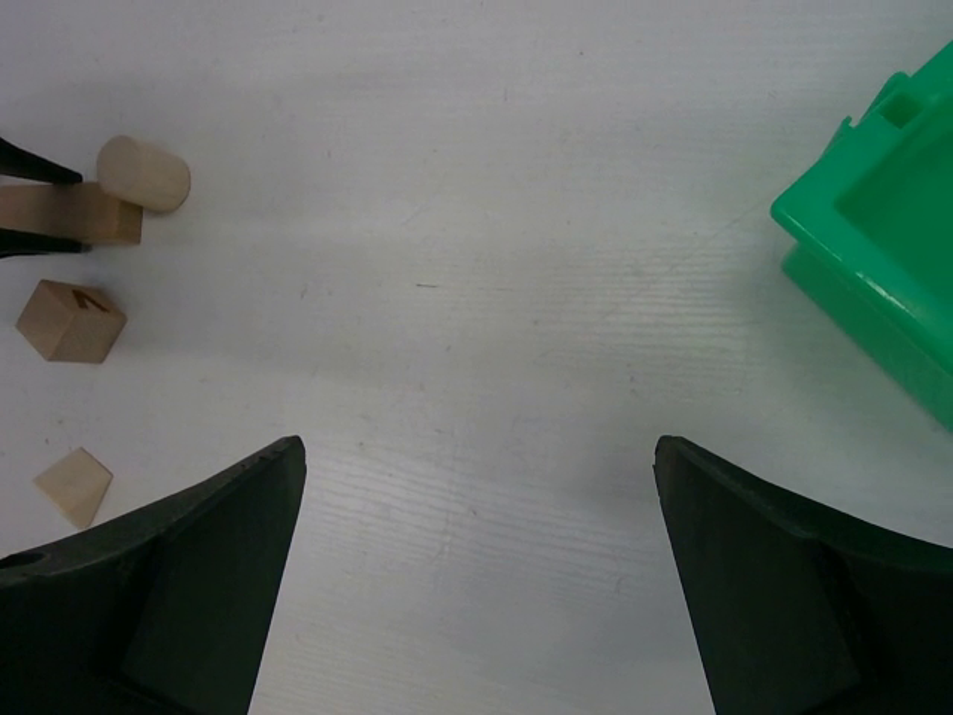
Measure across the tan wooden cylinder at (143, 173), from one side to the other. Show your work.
Actual size ≈ 3.0 cm
Edges: (133, 203), (153, 146)
Size in the image = √((153 - 133)² + (203 - 146)²) = 60 px
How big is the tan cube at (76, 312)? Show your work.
Actual size ≈ 4.2 cm
Edges: (49, 359), (91, 287)
Size in the image = √((91 - 49)² + (359 - 287)²) = 83 px
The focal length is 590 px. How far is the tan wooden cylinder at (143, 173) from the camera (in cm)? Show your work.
Distance = focal length · actual size / size in the image = 590 · 3.0 / 60 = 29.5 cm
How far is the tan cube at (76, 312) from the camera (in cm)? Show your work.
Distance = focal length · actual size / size in the image = 590 · 4.2 / 83 = 29.9 cm
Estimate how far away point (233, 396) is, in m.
0.287
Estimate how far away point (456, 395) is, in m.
0.249
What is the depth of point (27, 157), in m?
0.289
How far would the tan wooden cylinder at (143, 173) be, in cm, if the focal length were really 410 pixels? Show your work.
Distance = focal length · actual size / size in the image = 410 · 3.0 / 60 = 20.5 cm
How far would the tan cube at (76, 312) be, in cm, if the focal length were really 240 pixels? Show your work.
Distance = focal length · actual size / size in the image = 240 · 4.2 / 83 = 12.1 cm
